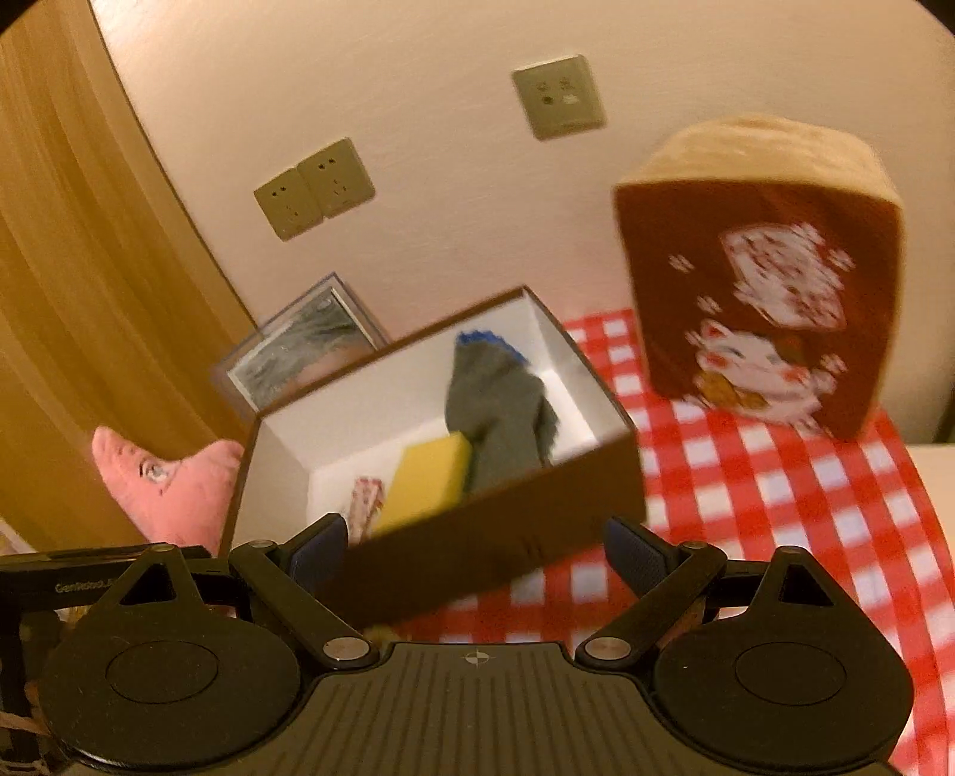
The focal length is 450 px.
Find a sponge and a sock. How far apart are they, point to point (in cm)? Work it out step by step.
Sponge: at (433, 470), depth ≈ 42.0 cm
Sock: at (495, 405), depth ≈ 43.3 cm
Offset across the image ≈ 8.6 cm
Depth offset = 43.3 - 42.0 = 1.3 cm
Distance = √(offset across the image² + depth offset²) = √(8.6² + 1.3²) = 8.7 cm
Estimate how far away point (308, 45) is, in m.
0.378
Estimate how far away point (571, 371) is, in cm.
40.8
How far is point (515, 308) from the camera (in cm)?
46.8
